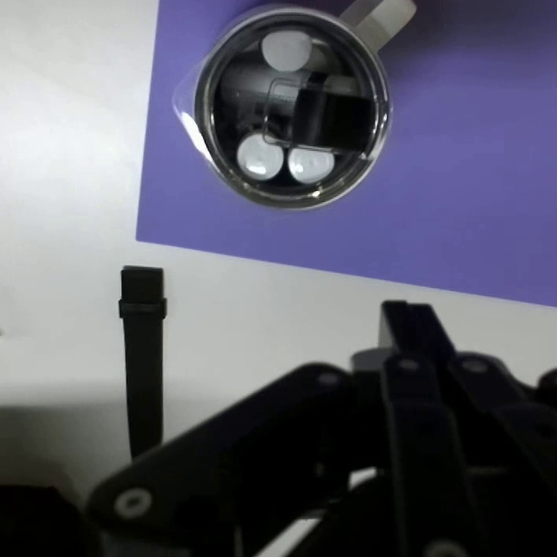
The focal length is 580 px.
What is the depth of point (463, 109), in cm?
35.2
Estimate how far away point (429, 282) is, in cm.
40.4
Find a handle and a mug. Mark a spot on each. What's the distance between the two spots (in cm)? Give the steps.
Handle: at (377, 15), depth ≈ 24.9 cm
Mug: at (293, 110), depth ≈ 25.1 cm
Offset in the image plane ≈ 5.4 cm
Depth offset = 25.1 − 24.9 = 0.2 cm
Total distance = √(offset in the image plane² + depth offset²) = √(5.4² + 0.2²) = 5.4 cm
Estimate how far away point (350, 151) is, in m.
0.260
